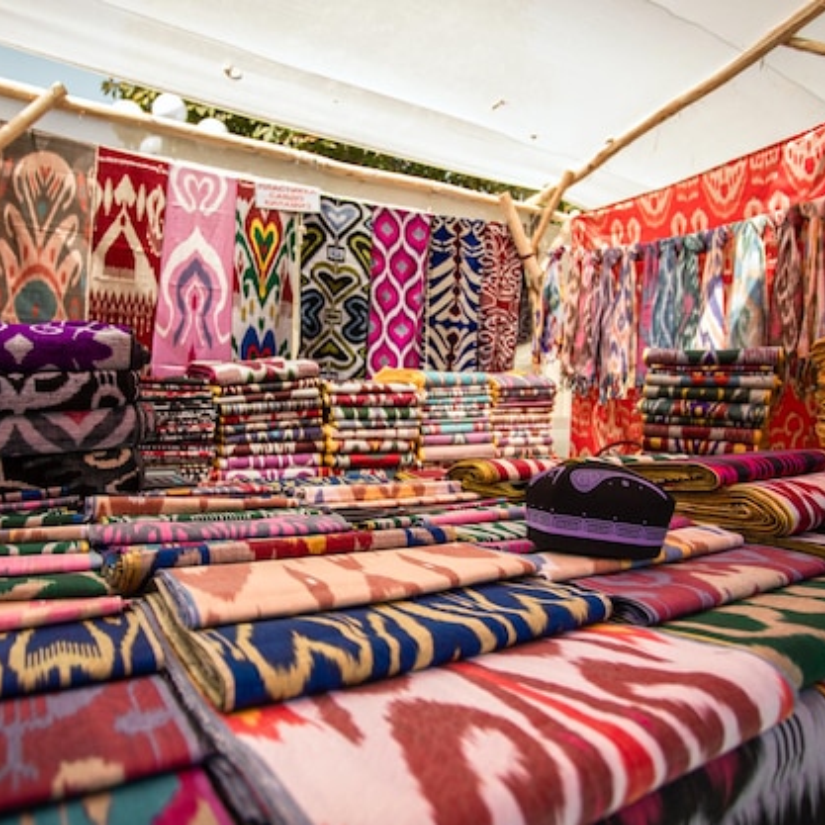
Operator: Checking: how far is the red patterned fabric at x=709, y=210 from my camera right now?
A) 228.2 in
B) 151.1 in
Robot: B
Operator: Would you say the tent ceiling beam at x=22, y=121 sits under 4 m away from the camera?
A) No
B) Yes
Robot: B
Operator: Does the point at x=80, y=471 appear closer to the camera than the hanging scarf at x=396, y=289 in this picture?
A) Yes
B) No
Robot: A
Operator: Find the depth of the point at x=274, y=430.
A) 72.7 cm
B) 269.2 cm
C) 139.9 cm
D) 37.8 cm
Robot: B
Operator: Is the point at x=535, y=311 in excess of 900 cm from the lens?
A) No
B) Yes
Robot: A
